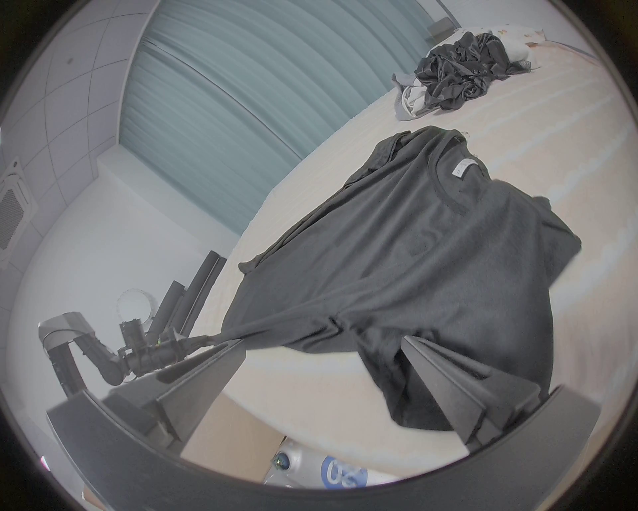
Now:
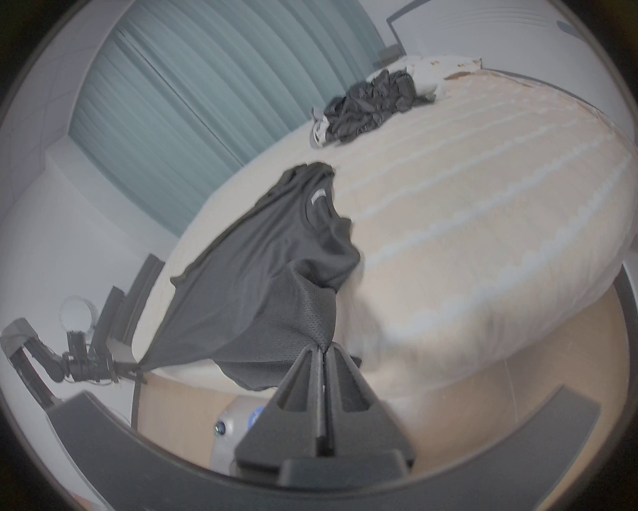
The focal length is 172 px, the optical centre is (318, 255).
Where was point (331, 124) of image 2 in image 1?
[430, 87]
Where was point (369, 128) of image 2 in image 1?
[474, 94]
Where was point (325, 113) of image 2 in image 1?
[418, 75]
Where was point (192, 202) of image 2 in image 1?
[253, 200]
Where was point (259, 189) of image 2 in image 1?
[338, 173]
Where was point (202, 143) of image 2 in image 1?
[259, 140]
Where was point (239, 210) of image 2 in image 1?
[315, 199]
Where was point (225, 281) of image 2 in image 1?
[319, 293]
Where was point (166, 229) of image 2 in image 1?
[227, 226]
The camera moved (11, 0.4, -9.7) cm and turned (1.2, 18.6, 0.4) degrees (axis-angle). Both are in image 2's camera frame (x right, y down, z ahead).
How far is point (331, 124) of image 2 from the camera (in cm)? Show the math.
In image 1: (430, 87)
Lens distortion: too large to triangulate
Depth by eye ≈ 39.1 cm
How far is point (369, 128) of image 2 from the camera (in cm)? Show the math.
In image 1: (474, 94)
Lens distortion: too large to triangulate
Depth by eye ≈ 38.2 cm
